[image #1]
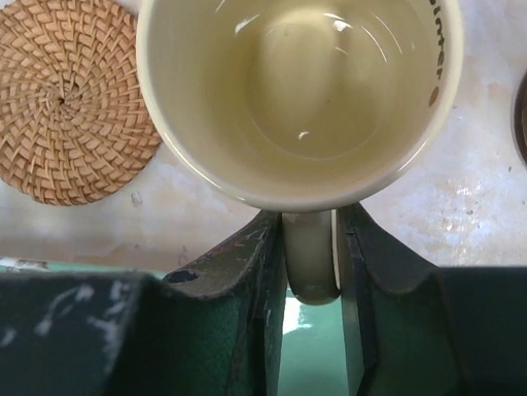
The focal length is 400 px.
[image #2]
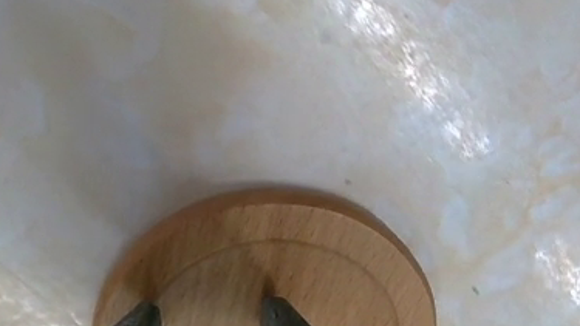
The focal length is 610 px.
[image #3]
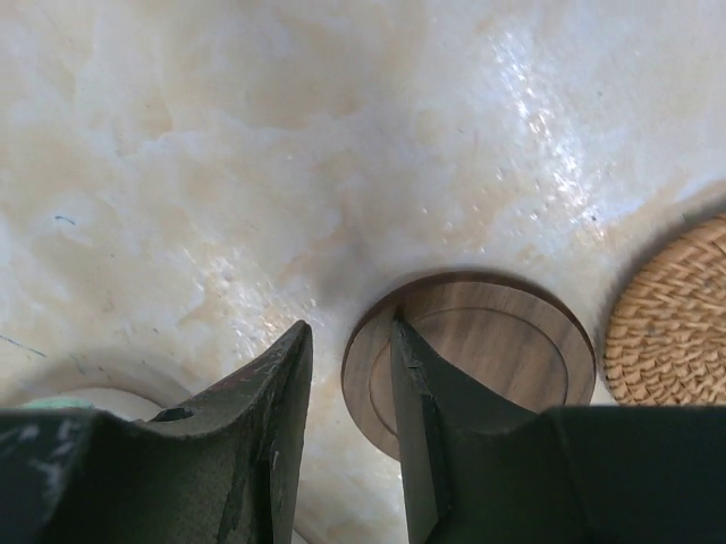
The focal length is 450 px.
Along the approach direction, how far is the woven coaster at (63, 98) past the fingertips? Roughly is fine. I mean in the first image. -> 69 mm
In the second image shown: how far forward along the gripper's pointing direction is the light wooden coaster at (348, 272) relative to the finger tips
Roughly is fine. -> 8 mm
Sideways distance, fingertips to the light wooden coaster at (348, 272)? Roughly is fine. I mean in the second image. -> right by 35 mm
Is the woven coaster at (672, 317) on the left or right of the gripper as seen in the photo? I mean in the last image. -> right
